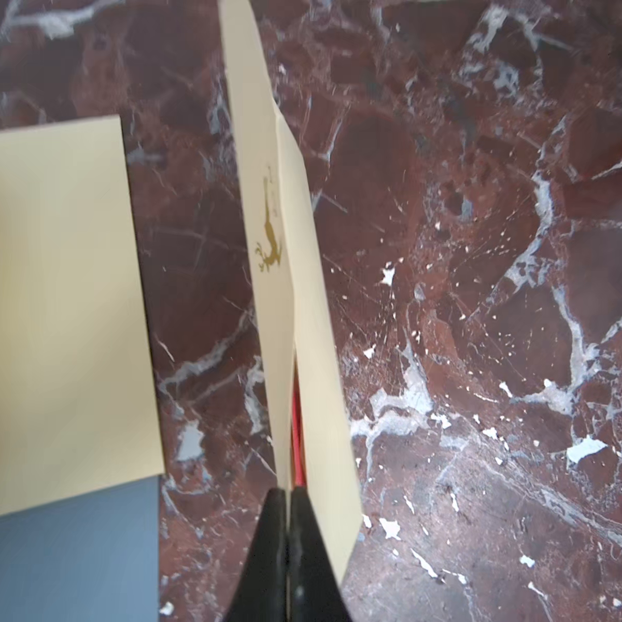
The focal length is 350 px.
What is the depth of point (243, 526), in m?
0.20
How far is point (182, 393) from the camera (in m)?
0.21
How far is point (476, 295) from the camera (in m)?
0.24
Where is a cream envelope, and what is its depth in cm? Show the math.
Position in the image: (45, 357)
Edge pixels: (9, 130), (56, 500)
Size in the image = sqrt((56 - 9)^2 + (500 - 130)^2) = 373 px
True size ≈ 22.0 cm
Distance from the camera = focal length * true size / size in the image = 350 * 22.0 / 373 = 20.6 cm
